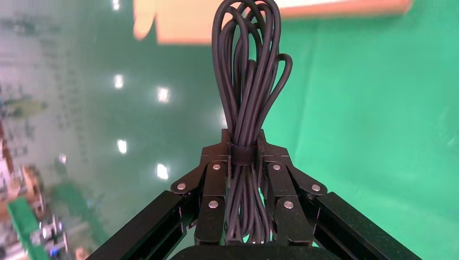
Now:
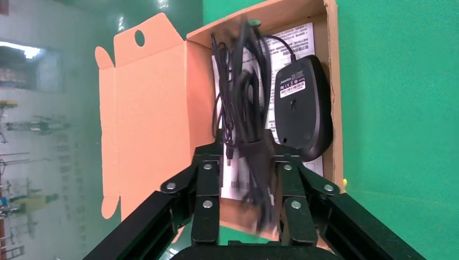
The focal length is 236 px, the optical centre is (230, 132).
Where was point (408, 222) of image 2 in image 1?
out of view
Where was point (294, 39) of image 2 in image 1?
out of view
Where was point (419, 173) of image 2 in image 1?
out of view
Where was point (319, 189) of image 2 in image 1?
on the gripper
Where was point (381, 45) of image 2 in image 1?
out of view
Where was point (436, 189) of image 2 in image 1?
out of view
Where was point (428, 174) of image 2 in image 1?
out of view
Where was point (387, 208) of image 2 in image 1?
out of view
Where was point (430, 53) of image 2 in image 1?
out of view
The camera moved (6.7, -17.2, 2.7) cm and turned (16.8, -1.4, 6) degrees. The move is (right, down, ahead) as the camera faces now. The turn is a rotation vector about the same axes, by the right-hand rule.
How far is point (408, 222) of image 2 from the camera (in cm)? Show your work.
Match in image 1: out of view, so can't triangulate
Depth by eye ≈ 20.4 cm
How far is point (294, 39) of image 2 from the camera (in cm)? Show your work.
Match in image 1: out of view, so can't triangulate
Depth by eye ≈ 24.2 cm
